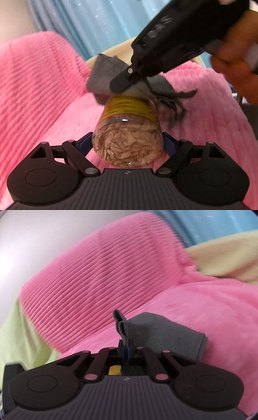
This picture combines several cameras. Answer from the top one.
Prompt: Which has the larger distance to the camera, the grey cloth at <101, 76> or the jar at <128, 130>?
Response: the grey cloth

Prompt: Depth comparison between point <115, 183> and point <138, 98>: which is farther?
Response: point <138, 98>

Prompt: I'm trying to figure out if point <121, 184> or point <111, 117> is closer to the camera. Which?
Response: point <121, 184>

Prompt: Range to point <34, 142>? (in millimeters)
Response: ~317 millimeters

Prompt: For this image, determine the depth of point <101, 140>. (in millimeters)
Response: ~123 millimeters

